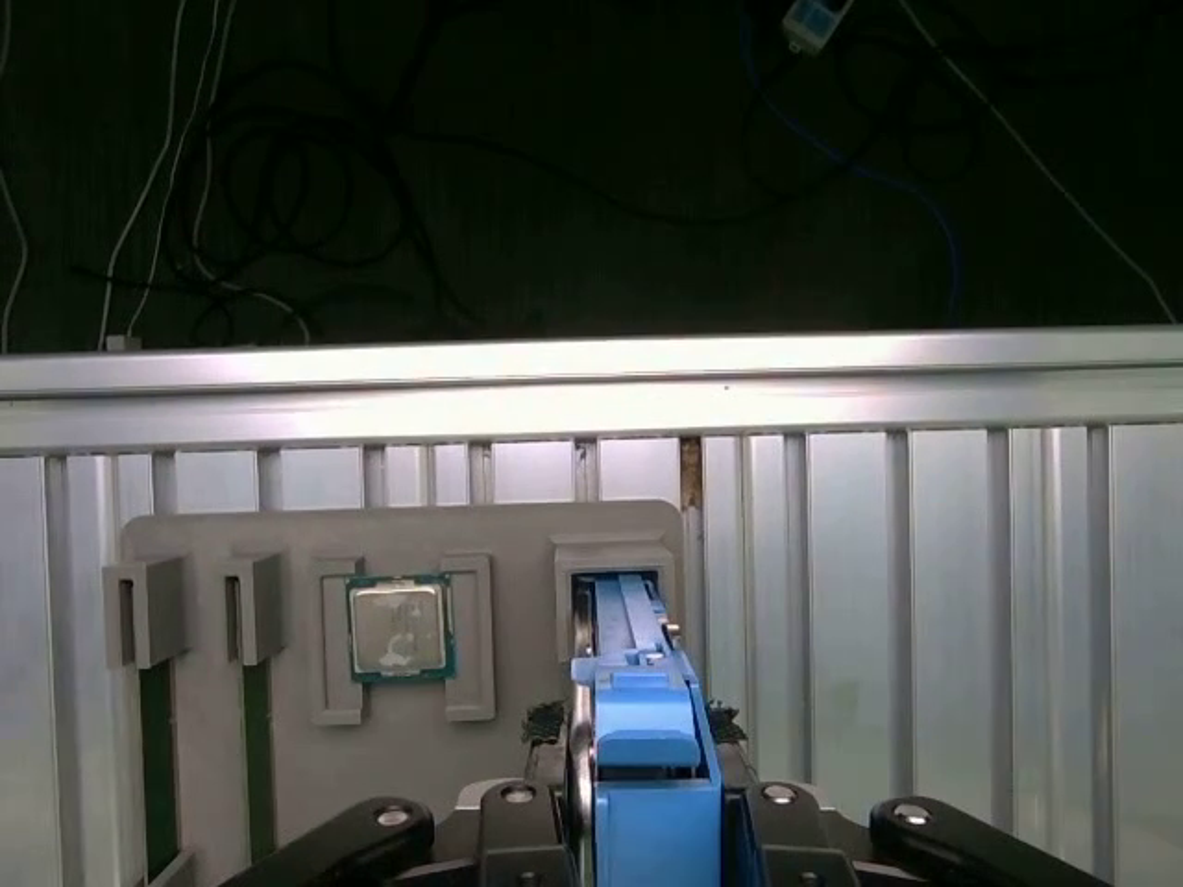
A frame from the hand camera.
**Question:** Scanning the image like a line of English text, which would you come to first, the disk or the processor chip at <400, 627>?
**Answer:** the processor chip

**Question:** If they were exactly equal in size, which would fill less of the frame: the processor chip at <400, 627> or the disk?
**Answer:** the processor chip

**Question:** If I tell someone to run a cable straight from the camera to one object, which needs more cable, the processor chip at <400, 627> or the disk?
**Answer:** the processor chip

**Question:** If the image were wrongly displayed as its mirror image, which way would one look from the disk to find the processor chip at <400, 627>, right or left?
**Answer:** right

